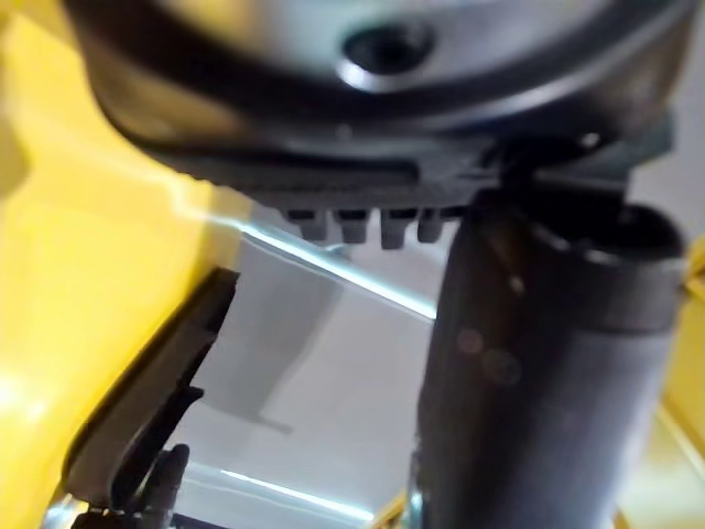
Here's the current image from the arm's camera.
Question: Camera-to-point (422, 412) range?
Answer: Maybe 0.081 m.

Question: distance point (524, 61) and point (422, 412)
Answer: I get 0.073 m.

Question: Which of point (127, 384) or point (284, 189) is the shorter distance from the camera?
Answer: point (284, 189)

